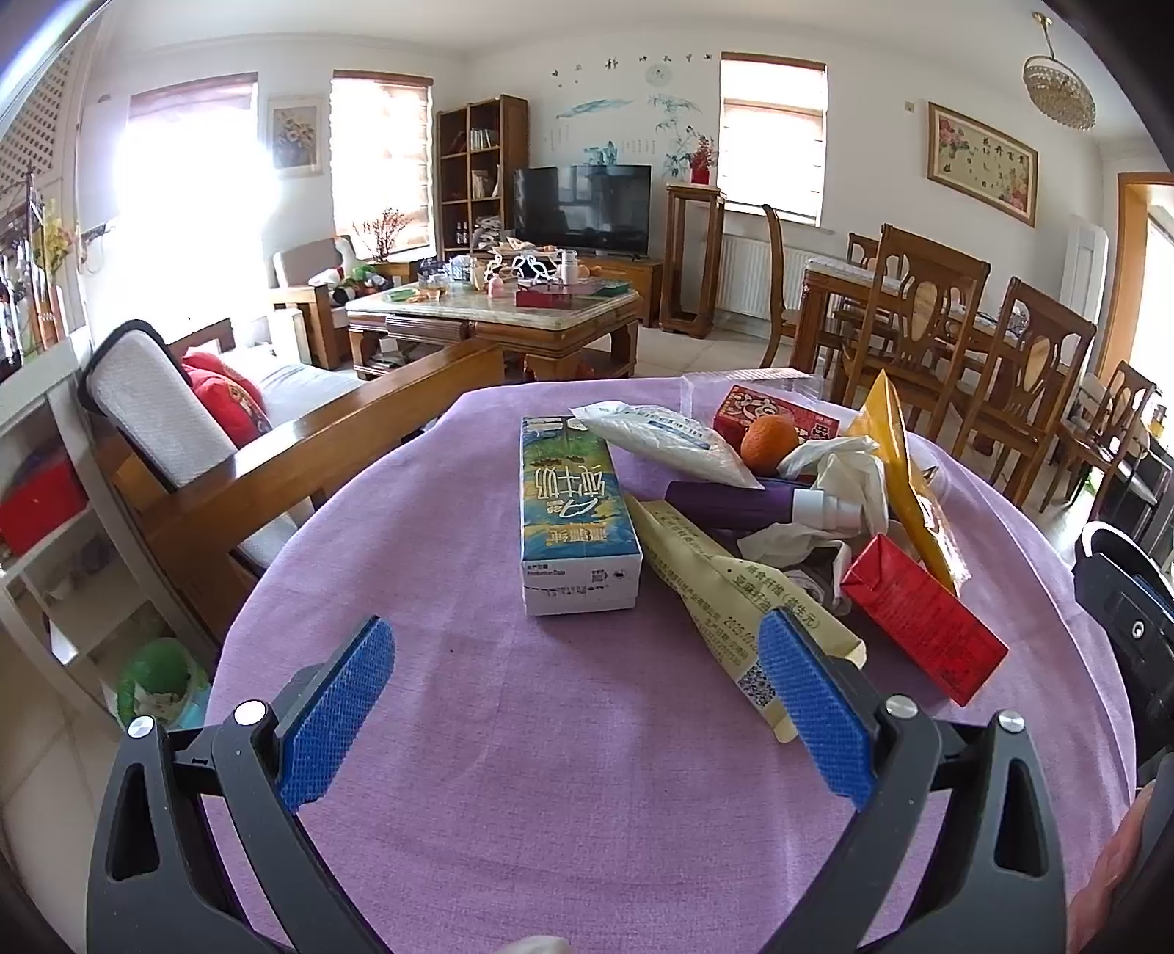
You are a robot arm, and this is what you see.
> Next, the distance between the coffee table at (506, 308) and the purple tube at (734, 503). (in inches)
70.7 inches.
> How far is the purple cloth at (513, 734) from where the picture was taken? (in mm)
156 millimetres.
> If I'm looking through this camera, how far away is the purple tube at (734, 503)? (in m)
0.220 metres.
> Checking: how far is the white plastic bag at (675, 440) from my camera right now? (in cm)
24.0 centimetres.
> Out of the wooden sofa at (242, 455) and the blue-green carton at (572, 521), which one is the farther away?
The wooden sofa.
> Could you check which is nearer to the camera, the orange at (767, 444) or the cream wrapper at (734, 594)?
The cream wrapper.
